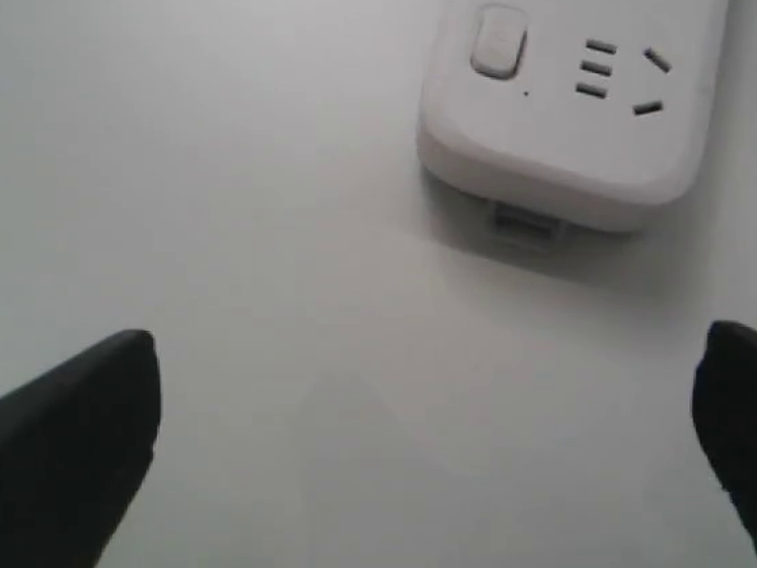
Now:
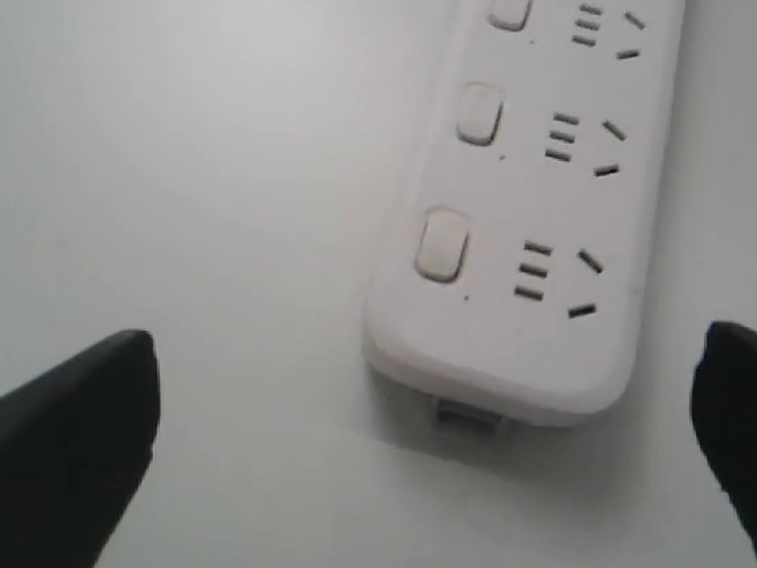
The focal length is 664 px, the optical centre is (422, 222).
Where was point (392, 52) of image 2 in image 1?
out of view
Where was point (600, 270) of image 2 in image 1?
[667, 69]
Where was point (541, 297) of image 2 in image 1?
[604, 95]
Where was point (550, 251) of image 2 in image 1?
[614, 50]
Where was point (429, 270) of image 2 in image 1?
[487, 65]
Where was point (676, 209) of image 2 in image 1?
[740, 32]
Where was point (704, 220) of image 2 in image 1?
out of view
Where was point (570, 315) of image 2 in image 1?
[635, 112]
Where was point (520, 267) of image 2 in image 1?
[582, 65]
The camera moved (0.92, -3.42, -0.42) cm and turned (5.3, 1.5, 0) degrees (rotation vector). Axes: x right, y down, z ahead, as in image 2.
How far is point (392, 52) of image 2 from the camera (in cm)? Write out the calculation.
In image 1: out of view, so can't triangulate
Estimated depth ≈ 23.3 cm
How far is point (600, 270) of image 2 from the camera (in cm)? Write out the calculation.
In image 1: (667, 69)
Lens distortion: small
Corrected for the turn = (667, 69) rotated by (-5.3, -1.5, 0) degrees = (644, 134)
Parallax in y = 134 - 270 = -136 px
Pixels from centre = 134 - 222 = -88 px
Depth = (focal length * move down - pixels from centre * move ahead) / parallax = (664 * (-3.42) - (-88) * (-0.42)) / (-136) = (-2270.88 - 36.96) / (-136) = -2307.84 / (-136) = 17.0 cm
